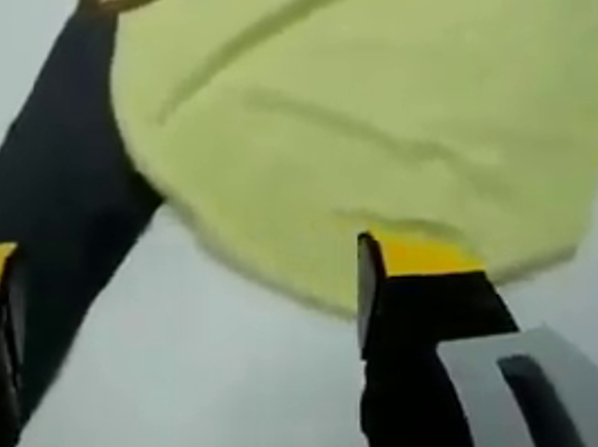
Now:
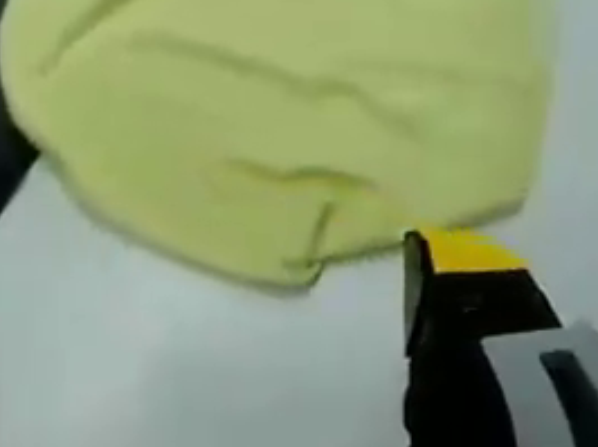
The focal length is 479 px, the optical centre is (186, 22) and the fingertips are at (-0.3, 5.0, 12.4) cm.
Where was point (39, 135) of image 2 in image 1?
[163, 183]
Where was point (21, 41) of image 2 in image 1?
[135, 89]
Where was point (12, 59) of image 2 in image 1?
[128, 106]
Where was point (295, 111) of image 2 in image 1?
[396, 171]
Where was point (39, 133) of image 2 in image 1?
[163, 181]
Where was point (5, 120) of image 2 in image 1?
[126, 166]
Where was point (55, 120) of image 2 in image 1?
[176, 169]
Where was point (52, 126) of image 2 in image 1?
[175, 175]
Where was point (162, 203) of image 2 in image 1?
[282, 249]
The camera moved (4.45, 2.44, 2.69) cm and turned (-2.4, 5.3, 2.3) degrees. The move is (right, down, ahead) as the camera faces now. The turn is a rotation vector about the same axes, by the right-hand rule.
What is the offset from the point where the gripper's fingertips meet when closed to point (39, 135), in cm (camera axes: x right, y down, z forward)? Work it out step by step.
Same point in image 1: (163, 183)
Lens distortion: too large to triangulate
Depth ≈ 24.3 cm
Right of the camera ≈ -7.9 cm
Down from the camera ≈ 6.1 cm
Offset = (right, down, depth) - fingertips = (-7.9, 6.1, 24.3) - (-0.3, 5.0, 12.4) = (-7.6, 1.1, 11.9) cm
Between the fingers? no
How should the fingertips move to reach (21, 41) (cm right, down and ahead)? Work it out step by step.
Same point in image 1: (135, 89)
Lens distortion: too large to triangulate
Depth ≈ 30.8 cm
Right of the camera ≈ -11.1 cm
Down from the camera ≈ 1.3 cm
Offset = (right, down, depth) - fingertips = (-11.1, 1.3, 30.8) - (-0.3, 5.0, 12.4) = (-10.8, -3.7, 18.4) cm
Between the fingers? no
